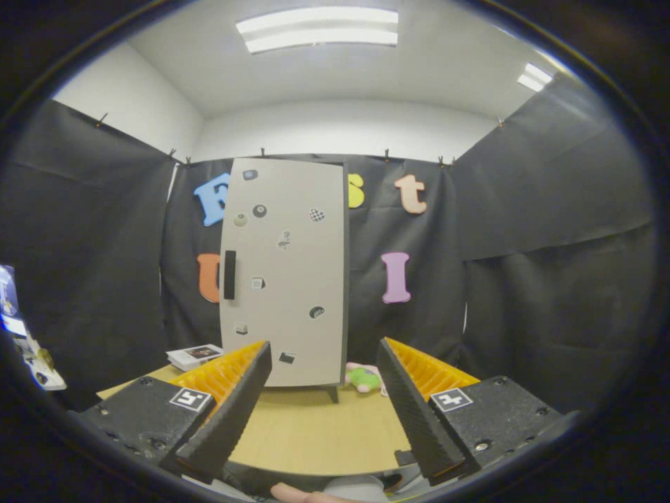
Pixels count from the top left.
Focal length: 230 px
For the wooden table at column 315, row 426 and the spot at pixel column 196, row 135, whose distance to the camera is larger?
the spot at pixel column 196, row 135
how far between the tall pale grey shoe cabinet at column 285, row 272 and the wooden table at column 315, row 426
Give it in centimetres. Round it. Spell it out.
fifty-seven centimetres
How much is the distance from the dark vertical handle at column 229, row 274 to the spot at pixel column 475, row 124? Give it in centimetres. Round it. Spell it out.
three hundred fourteen centimetres
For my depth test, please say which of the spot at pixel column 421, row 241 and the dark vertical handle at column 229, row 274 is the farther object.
the spot at pixel column 421, row 241
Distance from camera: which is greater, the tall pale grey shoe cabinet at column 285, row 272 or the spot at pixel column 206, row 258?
the spot at pixel column 206, row 258
